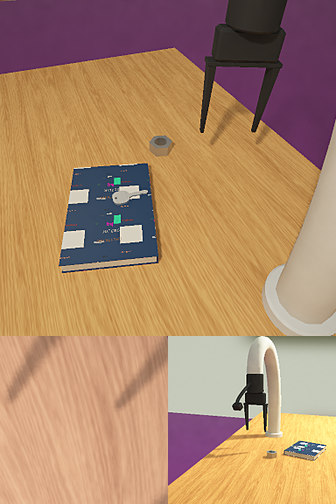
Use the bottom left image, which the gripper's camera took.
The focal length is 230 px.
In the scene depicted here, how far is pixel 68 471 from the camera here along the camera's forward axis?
21.4cm

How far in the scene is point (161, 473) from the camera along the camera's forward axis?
23.8cm

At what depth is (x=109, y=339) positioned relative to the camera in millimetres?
178

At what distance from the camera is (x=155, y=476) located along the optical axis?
0.24 m

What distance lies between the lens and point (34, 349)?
16.9cm

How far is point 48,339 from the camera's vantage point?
16.9 cm

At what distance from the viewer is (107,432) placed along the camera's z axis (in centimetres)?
20.7

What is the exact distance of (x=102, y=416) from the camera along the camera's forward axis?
0.20 m
